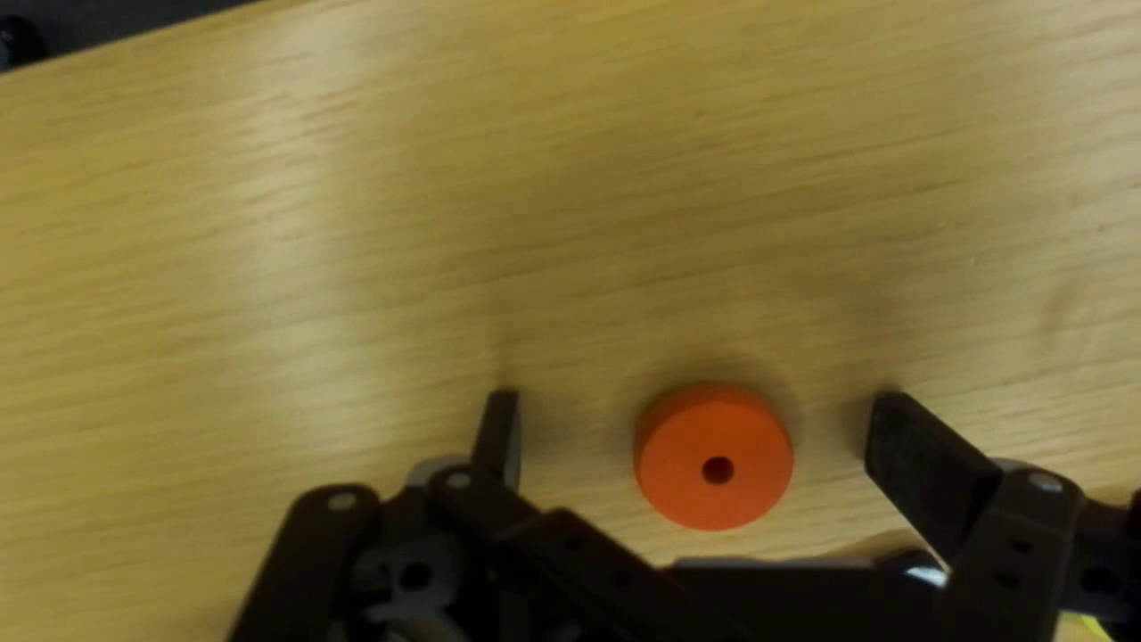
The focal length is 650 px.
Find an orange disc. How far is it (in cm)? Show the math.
Position in the image: (715, 447)
Edge pixels: (635, 457), (792, 457)
Size in the image = 792 - 635 = 157 px
Real size ~ 3.6 cm
Distance from the camera = focal length * real size / size in the image = 650 * 3.6 / 157 = 14.9 cm
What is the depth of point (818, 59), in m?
0.13
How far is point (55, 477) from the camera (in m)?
0.17
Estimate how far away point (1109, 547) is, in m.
0.11
